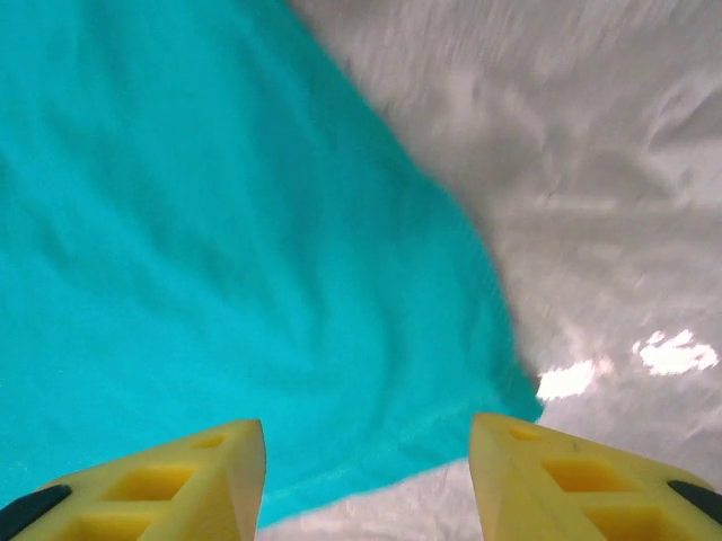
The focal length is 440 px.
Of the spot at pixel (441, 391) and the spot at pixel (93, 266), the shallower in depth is the spot at pixel (441, 391).
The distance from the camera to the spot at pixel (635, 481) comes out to 0.063 metres.
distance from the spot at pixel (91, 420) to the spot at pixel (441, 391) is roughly 0.169 metres
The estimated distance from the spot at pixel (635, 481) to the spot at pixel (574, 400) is 0.081 metres.
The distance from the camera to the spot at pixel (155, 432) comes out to 0.197 metres.
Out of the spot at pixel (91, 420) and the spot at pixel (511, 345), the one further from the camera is the spot at pixel (91, 420).
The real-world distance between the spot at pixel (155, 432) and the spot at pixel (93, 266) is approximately 0.078 metres.
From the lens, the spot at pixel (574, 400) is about 0.138 metres away.
